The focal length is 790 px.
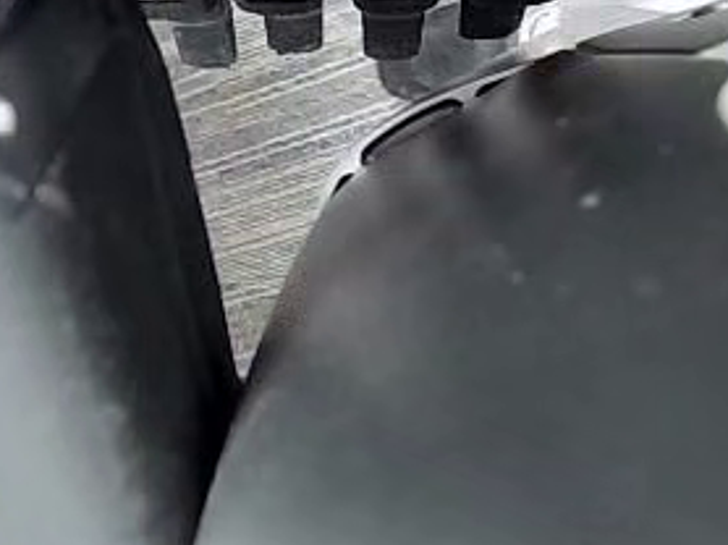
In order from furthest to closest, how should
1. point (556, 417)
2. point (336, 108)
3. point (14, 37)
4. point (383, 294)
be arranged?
point (336, 108) → point (383, 294) → point (556, 417) → point (14, 37)

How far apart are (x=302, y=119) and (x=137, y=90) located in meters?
0.654

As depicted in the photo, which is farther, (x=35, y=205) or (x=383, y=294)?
(x=383, y=294)

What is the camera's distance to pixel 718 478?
0.063 metres

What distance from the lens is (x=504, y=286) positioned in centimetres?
9.2

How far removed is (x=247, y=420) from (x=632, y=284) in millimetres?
42

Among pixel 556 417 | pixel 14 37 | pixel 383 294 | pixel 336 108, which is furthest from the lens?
pixel 336 108

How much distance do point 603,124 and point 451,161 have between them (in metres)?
0.021

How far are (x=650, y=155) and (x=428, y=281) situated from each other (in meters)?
0.033

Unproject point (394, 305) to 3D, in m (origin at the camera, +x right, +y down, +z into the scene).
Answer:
(0.004, 0.004, 0.095)

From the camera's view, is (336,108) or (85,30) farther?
(336,108)

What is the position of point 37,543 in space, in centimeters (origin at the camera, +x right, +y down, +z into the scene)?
(-2.4, 2.0, 5.9)

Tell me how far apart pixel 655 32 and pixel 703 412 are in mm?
84

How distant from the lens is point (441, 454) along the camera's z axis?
70mm

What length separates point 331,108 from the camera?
0.695 meters

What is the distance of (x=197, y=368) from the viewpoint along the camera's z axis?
69 millimetres

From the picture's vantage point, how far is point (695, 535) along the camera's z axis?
59 mm

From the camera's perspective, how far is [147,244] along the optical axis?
6.2 centimetres

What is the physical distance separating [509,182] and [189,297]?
0.165ft

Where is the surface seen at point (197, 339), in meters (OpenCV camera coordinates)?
(-0.015, 0.006, 0.069)

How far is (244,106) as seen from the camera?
2.321ft

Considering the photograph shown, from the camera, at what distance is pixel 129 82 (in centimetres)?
6.1

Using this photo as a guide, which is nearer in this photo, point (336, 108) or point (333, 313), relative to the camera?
point (333, 313)
